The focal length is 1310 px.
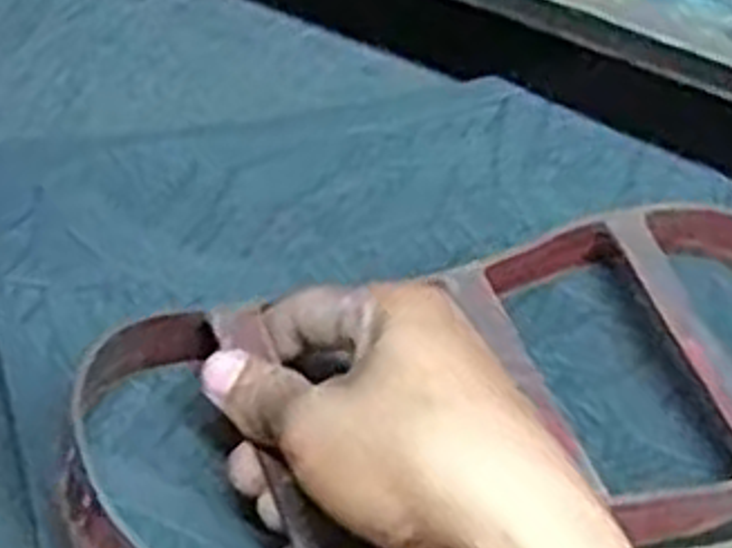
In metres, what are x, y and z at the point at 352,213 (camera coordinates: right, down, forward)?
(-0.006, -0.026, 0.563)

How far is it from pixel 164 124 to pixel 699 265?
0.23 metres

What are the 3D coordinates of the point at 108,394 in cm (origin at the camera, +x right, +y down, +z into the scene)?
(-8.3, 3.9, 42.7)

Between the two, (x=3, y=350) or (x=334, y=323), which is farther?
(x=3, y=350)

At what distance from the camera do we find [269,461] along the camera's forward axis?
0.40m

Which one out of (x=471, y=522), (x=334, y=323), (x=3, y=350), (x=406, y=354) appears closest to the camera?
(x=471, y=522)

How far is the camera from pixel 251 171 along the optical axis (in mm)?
560

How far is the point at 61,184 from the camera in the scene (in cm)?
52.2

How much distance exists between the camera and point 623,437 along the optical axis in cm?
49.5

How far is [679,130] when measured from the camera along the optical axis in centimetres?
59.5

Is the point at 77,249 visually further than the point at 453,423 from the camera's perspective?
Yes

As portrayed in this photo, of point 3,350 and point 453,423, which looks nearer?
point 453,423

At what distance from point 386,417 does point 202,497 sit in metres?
0.10

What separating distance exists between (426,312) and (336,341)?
4.6 centimetres

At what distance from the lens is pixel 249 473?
40.2cm

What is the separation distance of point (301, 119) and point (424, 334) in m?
0.25

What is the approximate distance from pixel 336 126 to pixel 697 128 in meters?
0.17

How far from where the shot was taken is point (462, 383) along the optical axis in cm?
34.6

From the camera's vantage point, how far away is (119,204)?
529 mm

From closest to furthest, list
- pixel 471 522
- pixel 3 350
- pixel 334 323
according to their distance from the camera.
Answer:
pixel 471 522
pixel 334 323
pixel 3 350

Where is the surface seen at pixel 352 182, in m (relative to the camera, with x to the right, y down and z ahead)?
(-0.006, -0.040, 0.569)

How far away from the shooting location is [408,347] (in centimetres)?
35.8
